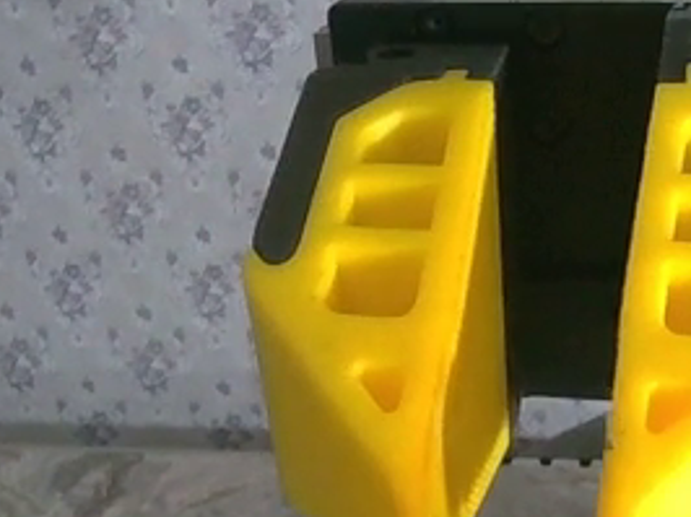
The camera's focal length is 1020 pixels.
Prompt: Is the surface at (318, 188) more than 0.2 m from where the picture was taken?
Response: no

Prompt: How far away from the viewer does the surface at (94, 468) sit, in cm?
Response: 76.7

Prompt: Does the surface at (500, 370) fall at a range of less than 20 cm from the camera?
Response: yes

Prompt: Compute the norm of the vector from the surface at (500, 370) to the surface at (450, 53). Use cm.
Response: 4.6

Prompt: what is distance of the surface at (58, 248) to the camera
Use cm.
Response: 84.3

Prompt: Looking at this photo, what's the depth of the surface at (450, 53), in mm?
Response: 147

